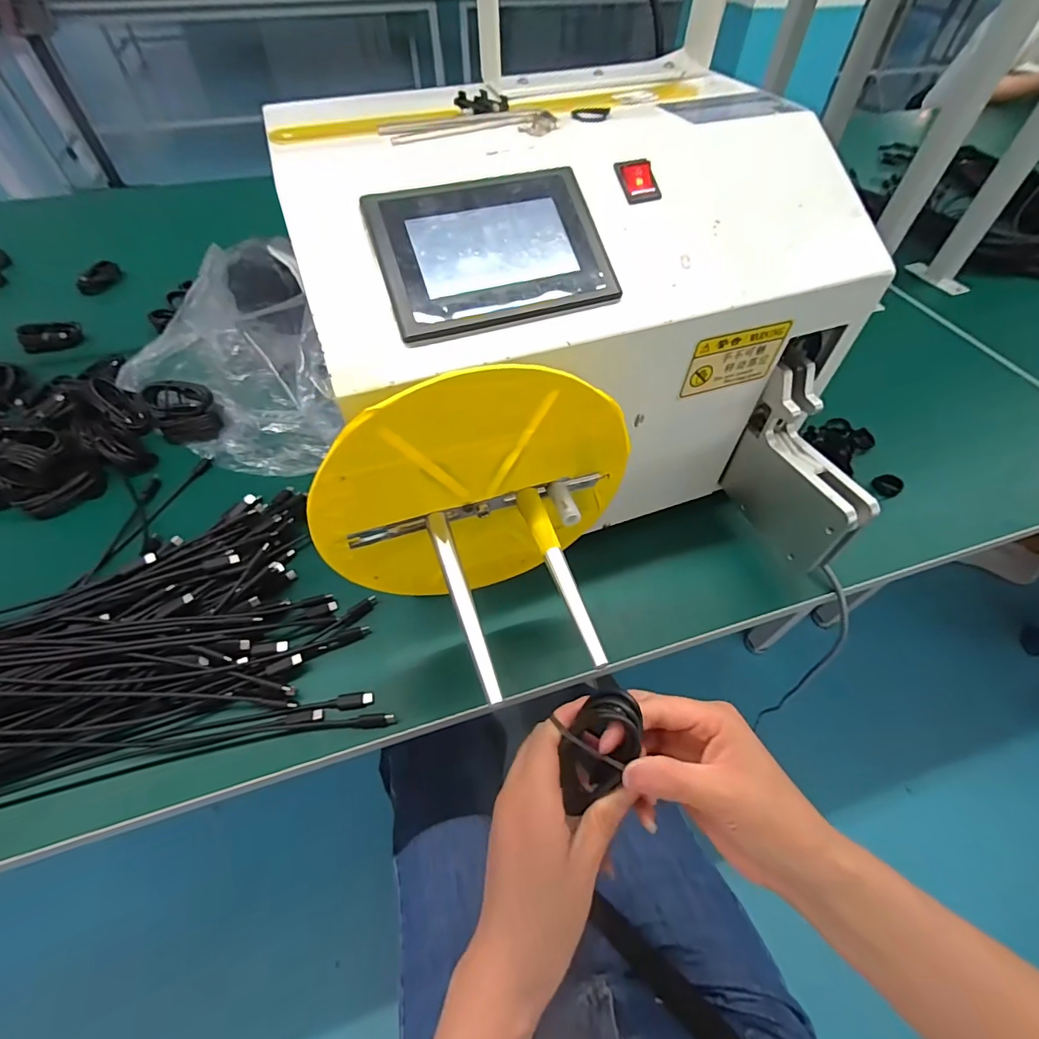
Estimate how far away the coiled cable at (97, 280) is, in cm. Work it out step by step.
Endpoints: (78, 291), (119, 265)
Real span ~ 7.7 cm
Apparent span = sqrt((119 - 78)**2 + (291 - 265)**2) = 49 px
Focal length ~ 480 px
Distance from the camera = focal length * real span / apparent span = 480 * 7.7 / 49 = 75.4 cm
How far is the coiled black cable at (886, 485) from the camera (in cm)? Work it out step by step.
Endpoints: (869, 485), (904, 485)
Real span ~ 3.9 cm
Apparent span = 904 - 869 = 35 px
Distance from the camera = focal length * real span / apparent span = 480 * 3.9 / 35 = 53.5 cm
